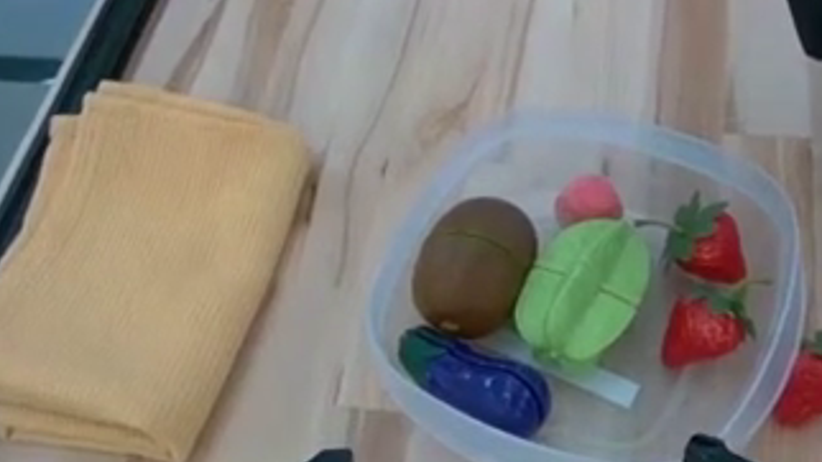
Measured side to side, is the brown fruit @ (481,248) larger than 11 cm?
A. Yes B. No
B
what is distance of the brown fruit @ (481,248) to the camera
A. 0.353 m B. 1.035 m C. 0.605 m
A
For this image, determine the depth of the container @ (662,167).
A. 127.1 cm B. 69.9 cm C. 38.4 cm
C
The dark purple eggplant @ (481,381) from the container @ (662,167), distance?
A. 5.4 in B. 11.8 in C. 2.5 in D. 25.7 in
A
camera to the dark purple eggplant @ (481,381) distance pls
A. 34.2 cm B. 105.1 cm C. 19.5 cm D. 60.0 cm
A
